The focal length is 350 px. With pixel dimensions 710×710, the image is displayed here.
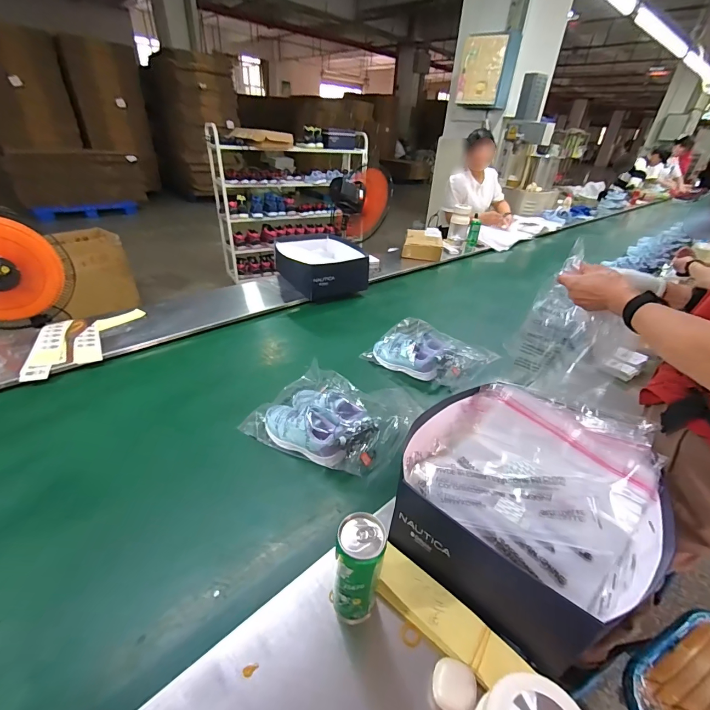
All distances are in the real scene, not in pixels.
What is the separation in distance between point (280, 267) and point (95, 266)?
1511 millimetres

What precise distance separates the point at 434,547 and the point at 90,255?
2503 millimetres

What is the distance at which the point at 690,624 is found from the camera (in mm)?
613

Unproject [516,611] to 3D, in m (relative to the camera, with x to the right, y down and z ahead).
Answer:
(0.194, 0.305, 0.409)

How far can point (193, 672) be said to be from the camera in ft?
1.291

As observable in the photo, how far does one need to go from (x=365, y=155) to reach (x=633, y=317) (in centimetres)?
251.3

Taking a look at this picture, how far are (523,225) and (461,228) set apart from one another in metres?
0.547

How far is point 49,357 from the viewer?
875 mm

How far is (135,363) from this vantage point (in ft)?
3.016

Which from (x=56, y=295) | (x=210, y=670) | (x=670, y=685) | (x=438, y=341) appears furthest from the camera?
(x=56, y=295)

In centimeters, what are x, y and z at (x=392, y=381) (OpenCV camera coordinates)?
(9.9, 6.9, 89.3)

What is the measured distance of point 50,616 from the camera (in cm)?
46.2

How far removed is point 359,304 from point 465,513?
0.884 meters

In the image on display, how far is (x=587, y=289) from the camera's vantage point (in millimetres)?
599

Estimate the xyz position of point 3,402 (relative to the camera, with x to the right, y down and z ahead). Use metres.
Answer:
(-0.758, 0.104, 0.777)

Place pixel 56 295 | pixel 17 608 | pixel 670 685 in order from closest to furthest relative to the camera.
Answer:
pixel 17 608
pixel 670 685
pixel 56 295

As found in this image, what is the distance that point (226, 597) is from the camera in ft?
1.582

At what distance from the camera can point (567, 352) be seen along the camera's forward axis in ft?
2.313

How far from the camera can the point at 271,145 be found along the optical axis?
7.318ft

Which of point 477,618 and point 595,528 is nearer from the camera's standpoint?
point 477,618

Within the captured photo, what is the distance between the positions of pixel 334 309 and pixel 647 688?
1120 millimetres

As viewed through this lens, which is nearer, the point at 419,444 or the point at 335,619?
the point at 335,619

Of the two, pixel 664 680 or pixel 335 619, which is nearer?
pixel 335 619
